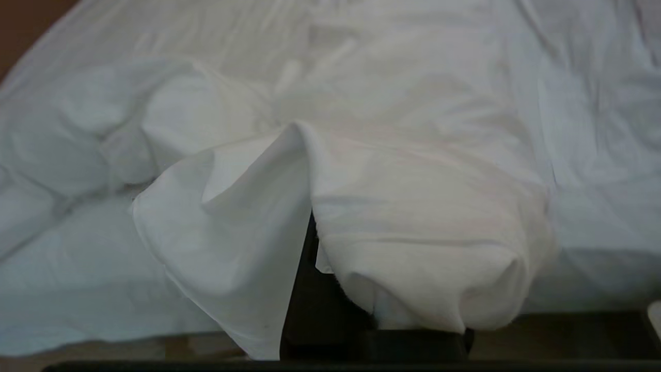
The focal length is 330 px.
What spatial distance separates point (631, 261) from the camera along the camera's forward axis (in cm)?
40.5

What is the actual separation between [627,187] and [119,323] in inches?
35.71

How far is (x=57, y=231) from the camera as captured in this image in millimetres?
662

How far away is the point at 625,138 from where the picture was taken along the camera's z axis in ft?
1.42

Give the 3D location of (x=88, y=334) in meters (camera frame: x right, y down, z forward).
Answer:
(-0.545, 0.328, 0.746)

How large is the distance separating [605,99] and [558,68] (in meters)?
0.10

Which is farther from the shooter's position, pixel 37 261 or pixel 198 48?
pixel 198 48

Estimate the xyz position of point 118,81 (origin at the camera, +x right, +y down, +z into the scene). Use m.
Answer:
(-0.322, -0.161, 0.502)

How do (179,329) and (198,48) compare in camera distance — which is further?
(198,48)

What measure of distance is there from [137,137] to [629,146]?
0.68m

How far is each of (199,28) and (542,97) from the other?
892mm

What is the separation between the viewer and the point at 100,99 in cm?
51.6

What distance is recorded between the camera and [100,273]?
0.60m

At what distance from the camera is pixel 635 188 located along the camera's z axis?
0.41 m

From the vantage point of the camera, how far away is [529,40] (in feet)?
1.92

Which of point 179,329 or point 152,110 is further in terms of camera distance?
point 179,329

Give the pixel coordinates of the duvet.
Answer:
[413,216]

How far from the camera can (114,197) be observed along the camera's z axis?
0.67 metres
